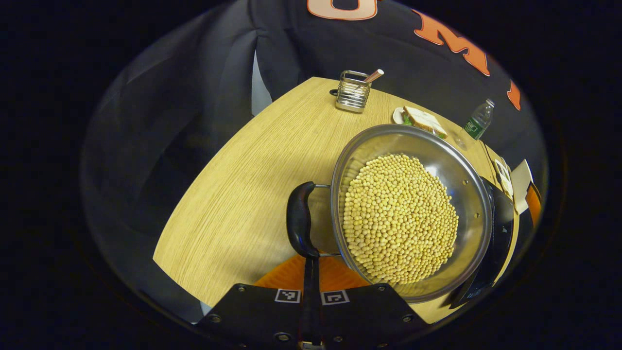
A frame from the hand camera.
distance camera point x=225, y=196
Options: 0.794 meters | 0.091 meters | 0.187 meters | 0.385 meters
0.187 meters
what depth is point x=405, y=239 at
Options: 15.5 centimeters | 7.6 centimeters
15.5 centimeters
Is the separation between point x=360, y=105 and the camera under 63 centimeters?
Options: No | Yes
Yes
